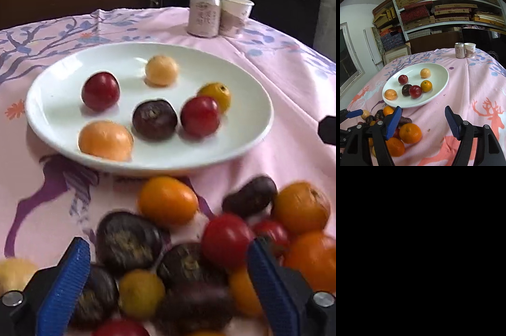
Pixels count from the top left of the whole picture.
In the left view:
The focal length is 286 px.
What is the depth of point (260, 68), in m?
0.434
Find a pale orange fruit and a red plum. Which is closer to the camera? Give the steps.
Pale orange fruit: at (105, 140), depth ≈ 21.1 cm
Red plum: at (200, 115), depth ≈ 25.2 cm
Compare the depths: 21.1 < 25.2
Answer: pale orange fruit
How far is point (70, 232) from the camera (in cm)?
19.4
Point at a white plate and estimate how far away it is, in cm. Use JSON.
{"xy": [60, 92], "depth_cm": 30.1}
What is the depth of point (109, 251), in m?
0.165
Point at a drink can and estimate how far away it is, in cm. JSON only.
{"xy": [204, 14], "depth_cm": 50.2}
